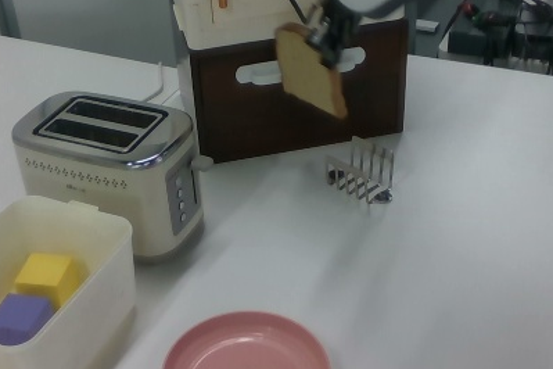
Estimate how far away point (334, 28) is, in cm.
106.9
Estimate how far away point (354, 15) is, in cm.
109.4
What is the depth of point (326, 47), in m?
1.078
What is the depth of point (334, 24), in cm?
106.1
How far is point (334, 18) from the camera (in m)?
1.055
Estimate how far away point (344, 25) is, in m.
1.078
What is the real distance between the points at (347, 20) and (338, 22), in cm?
1.2
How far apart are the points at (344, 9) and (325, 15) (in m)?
0.033
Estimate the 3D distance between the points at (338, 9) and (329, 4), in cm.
1.3
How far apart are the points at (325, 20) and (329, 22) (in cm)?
0.7
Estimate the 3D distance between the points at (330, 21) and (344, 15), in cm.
2.3
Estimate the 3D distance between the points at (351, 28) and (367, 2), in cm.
26.4
